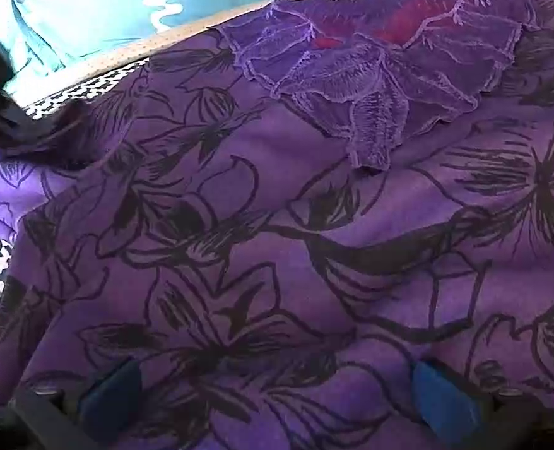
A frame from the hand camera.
Find the distance between the purple garment at (333, 220) and the surface at (495, 158). No need to be exact. Answer in a sentence. If it isn't there, say none. The actual distance between the purple garment at (333, 220) and the surface at (495, 158) is close to 72 millimetres.
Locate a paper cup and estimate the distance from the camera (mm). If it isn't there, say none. none
